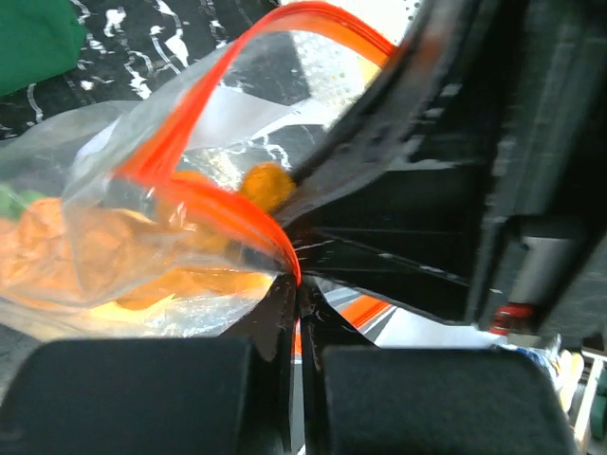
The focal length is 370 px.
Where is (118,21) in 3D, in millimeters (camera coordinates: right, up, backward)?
(-138, 155, -270)

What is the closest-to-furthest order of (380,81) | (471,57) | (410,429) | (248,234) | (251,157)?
(410,429), (471,57), (380,81), (248,234), (251,157)

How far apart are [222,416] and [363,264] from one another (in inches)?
3.70

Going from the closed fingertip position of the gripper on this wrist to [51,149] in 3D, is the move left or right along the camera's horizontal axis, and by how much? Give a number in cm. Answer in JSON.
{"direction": "left", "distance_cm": 16.9}

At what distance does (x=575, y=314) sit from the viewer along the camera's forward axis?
80mm

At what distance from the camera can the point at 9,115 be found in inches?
9.16

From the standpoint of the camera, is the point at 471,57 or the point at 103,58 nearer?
the point at 471,57

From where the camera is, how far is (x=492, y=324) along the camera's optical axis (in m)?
0.10

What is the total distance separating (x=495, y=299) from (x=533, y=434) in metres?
0.07

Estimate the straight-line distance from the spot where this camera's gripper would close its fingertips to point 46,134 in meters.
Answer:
0.21

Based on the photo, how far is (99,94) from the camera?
265 millimetres

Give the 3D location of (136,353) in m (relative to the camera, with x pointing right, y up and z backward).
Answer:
(-0.016, -0.011, -0.034)

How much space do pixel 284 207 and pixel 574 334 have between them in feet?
0.27

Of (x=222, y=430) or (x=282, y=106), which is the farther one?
(x=282, y=106)

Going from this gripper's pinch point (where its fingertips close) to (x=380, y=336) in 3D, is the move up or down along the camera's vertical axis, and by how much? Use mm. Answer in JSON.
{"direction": "down", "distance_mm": 130}

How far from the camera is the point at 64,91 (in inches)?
9.89

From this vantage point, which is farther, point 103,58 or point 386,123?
point 103,58

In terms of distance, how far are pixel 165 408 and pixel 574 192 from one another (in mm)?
75

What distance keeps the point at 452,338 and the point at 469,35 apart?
0.69 meters

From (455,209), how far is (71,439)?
3.42 inches

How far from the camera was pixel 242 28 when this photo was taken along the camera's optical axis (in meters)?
0.34

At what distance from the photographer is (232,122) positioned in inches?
13.16

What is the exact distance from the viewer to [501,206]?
70 millimetres

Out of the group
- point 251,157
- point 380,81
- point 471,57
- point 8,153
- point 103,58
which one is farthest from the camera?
point 251,157

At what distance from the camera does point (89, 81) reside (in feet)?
0.85

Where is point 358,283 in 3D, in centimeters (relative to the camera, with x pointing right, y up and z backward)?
(1.8, -1.8, -12.3)

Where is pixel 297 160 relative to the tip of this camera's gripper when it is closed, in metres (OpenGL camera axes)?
(-0.006, 0.094, -0.244)
